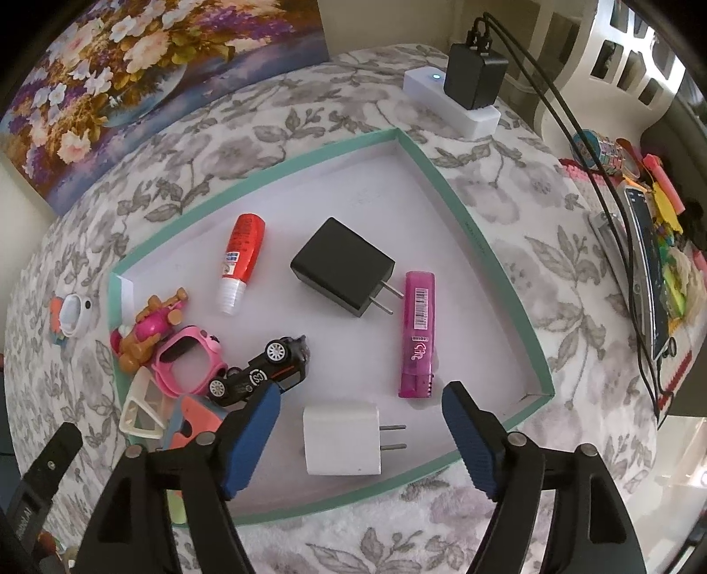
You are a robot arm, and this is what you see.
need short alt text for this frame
A gripper reaches over a green-edged tray of small items on a floral cloth.
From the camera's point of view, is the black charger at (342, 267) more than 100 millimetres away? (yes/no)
yes
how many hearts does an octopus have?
An octopus has three hearts.
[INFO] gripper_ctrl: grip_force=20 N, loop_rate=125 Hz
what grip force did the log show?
20 N
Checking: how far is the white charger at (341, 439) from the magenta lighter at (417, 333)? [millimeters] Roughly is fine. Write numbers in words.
seventy-six millimetres
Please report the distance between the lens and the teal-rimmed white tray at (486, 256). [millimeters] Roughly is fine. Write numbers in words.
one hundred sixty-two millimetres
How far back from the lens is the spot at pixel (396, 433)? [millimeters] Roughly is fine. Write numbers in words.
one hundred fifty-eight millimetres
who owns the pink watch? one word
Unknown
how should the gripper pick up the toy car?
Grip it lightly across the sides of its body so the wheels don't get bent.
